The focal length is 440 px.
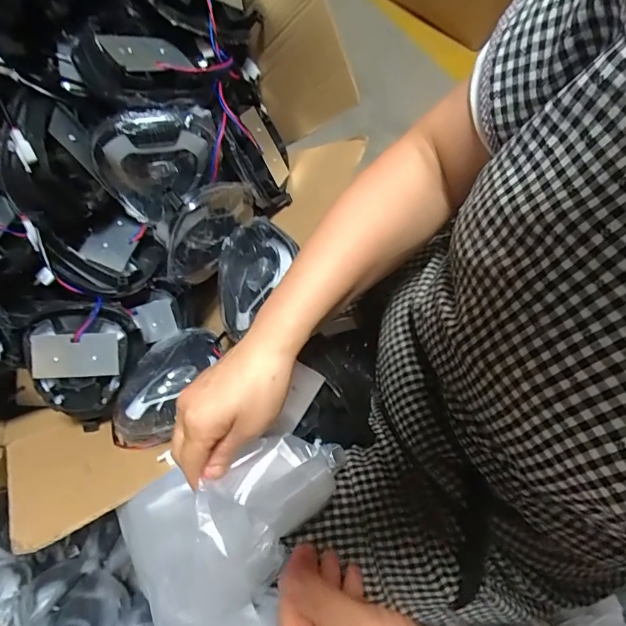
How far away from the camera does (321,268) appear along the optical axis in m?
0.34

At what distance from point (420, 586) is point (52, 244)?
20.66 inches

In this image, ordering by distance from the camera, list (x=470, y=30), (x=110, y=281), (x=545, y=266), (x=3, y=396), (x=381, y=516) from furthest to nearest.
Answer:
(x=470, y=30) > (x=3, y=396) > (x=110, y=281) > (x=381, y=516) > (x=545, y=266)

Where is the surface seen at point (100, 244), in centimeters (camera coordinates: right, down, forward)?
(-25.4, -8.2, 52.1)

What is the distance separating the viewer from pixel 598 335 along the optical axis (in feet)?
0.69

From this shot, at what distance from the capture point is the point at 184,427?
313 mm

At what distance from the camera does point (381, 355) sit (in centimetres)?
45.4

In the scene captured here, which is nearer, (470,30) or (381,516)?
(381,516)

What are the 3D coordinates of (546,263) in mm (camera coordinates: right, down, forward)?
(126, -27, 235)

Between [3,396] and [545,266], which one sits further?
[3,396]

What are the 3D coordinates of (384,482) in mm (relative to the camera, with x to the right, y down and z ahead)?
(68, 163, 420)

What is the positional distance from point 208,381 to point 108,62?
351 millimetres

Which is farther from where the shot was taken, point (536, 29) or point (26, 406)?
point (26, 406)

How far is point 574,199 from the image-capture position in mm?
220

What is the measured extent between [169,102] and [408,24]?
928 millimetres

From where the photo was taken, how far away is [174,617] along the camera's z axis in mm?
341

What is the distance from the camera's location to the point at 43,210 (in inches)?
17.96

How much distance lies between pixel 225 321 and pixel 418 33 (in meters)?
1.04

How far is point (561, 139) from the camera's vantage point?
9.23 inches

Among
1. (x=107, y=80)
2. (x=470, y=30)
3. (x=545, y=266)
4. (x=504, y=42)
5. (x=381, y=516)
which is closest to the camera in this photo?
(x=545, y=266)

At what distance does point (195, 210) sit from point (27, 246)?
222mm

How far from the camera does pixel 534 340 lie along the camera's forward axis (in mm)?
240

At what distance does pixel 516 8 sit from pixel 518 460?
289mm
